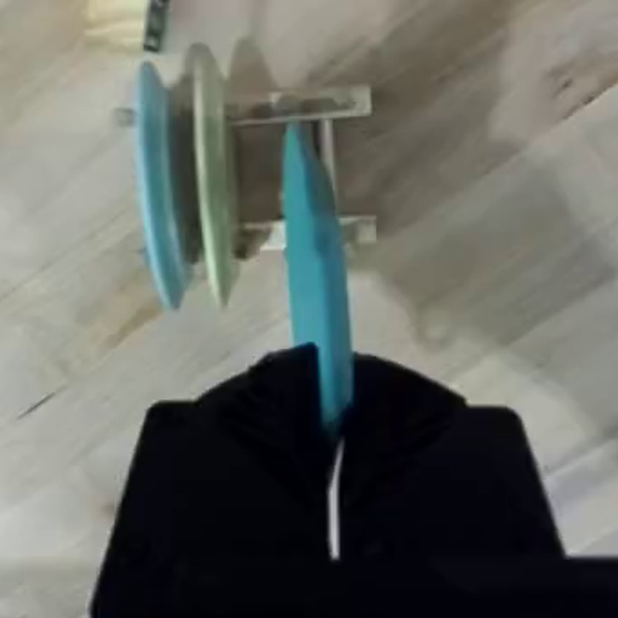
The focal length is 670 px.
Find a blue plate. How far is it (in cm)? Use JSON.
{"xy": [169, 269], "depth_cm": 28.8}
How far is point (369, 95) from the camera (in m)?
0.343
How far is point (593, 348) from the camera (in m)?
0.390
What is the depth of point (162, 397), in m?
0.415
